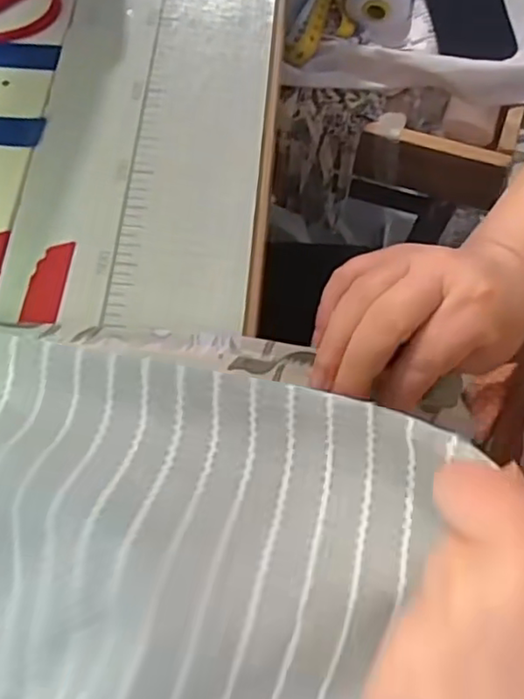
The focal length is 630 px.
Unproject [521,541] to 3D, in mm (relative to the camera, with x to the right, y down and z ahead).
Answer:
(70, 48, 180)

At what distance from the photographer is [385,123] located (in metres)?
0.561

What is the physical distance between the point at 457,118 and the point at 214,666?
1.678ft

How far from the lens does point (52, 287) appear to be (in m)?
0.309

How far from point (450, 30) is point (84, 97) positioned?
527 mm

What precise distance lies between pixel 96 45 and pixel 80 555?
25.3cm

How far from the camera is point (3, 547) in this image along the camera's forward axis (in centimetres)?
26.1

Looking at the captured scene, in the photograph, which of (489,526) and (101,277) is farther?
(101,277)

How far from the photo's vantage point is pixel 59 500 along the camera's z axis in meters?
0.257

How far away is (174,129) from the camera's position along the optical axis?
0.321 metres

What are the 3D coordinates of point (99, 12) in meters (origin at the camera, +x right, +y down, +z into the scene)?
(-0.096, -0.196, 0.339)

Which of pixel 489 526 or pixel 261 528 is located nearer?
pixel 489 526

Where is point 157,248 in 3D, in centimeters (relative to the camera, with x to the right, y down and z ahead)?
(-5.0, -5.2, 31.1)

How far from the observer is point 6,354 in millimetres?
283

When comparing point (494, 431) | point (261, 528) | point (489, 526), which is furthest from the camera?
point (494, 431)

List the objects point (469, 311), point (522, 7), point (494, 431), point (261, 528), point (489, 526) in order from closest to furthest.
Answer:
point (489, 526) → point (261, 528) → point (469, 311) → point (494, 431) → point (522, 7)

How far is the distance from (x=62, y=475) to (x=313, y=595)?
101 millimetres

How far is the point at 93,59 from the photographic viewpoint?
13.08 inches

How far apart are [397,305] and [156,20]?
0.216 m

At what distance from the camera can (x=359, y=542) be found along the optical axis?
0.236m

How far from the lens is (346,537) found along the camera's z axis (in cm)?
23.7

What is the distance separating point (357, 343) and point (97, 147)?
0.557ft
